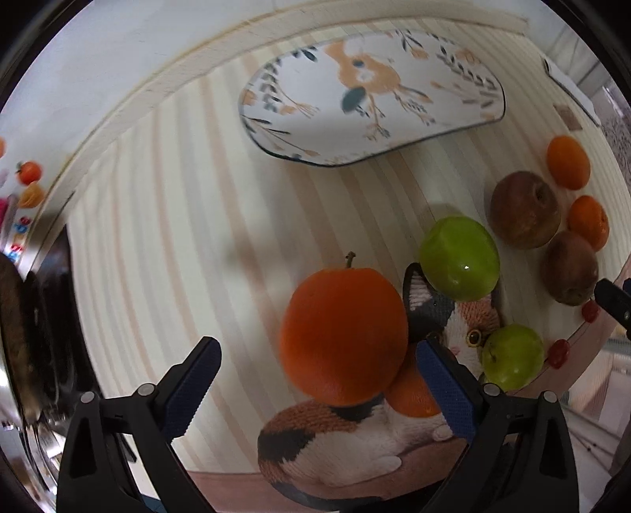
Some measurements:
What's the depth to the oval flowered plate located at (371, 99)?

180 millimetres.

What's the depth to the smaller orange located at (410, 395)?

125 millimetres.

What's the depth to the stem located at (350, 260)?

177 millimetres.

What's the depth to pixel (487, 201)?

166 millimetres.

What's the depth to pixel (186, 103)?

219 millimetres.

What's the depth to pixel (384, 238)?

177 millimetres.

